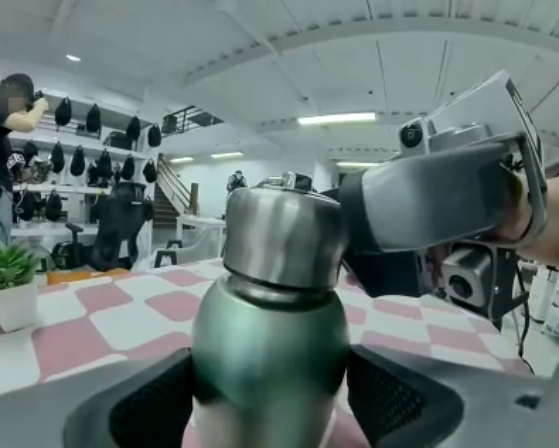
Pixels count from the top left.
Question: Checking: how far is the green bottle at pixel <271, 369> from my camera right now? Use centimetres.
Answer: 7 centimetres

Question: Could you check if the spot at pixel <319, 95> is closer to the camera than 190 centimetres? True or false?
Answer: false

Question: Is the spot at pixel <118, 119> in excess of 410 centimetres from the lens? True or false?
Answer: false

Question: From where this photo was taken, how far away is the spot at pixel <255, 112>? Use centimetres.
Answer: 399 centimetres

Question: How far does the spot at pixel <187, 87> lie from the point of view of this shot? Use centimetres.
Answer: 275 centimetres

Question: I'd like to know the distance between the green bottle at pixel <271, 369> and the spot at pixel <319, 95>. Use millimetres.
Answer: 3780 millimetres

